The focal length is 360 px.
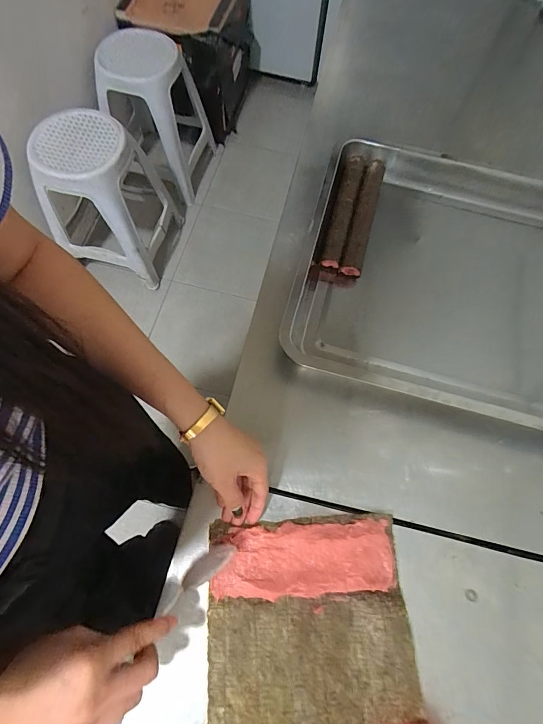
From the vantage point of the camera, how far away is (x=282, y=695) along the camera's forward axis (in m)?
0.342

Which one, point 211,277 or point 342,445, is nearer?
point 342,445

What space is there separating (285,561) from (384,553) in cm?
10.7

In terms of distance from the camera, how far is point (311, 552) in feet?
1.232

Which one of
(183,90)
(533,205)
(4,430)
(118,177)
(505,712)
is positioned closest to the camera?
(4,430)

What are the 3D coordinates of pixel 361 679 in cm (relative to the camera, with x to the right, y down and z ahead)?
(8.8, 31.0, 34.9)

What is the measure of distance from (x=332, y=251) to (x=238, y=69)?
147.3 centimetres

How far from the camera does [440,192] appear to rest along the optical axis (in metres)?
0.552

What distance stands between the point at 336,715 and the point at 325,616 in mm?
80

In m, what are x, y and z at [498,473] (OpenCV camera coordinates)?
(0.281, 0.138, 0.442)

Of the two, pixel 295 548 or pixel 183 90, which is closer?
pixel 295 548

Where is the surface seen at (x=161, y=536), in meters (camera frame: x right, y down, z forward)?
(-0.328, 0.521, 1.066)

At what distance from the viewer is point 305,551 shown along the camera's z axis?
37.5cm

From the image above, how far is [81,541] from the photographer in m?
1.009

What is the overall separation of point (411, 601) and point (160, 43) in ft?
5.165

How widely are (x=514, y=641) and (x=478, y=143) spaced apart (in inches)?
51.52

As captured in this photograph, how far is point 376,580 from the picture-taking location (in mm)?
367

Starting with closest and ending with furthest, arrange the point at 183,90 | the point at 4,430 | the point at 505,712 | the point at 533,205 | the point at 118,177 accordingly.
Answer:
1. the point at 4,430
2. the point at 505,712
3. the point at 533,205
4. the point at 118,177
5. the point at 183,90

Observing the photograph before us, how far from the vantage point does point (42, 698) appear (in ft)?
0.808

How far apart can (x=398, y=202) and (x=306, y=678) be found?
2.106ft

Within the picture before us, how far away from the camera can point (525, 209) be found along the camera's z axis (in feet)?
1.773

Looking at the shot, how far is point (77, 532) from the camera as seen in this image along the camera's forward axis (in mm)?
1010
